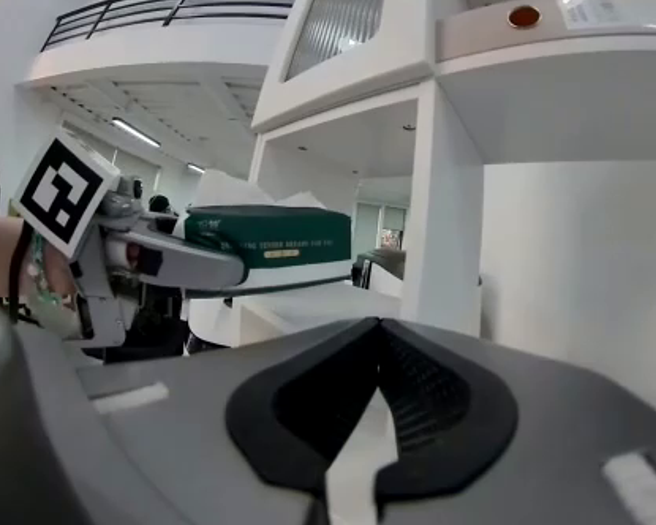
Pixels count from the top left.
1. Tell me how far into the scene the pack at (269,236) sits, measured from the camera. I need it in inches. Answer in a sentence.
From the lens, the pack at (269,236) is about 8.0 in away.
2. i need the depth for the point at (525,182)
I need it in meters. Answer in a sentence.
The point at (525,182) has a depth from the camera of 0.745 m.
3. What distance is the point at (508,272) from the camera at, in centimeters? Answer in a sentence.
From the lens, the point at (508,272) is about 87.8 cm away.
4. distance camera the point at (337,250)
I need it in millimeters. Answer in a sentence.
Along the camera's viewing axis, the point at (337,250) is 243 mm out.
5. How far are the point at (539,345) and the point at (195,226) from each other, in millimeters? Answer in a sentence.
Measured point to point, the point at (539,345) and the point at (195,226) are 1072 mm apart.
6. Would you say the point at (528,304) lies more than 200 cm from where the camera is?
no
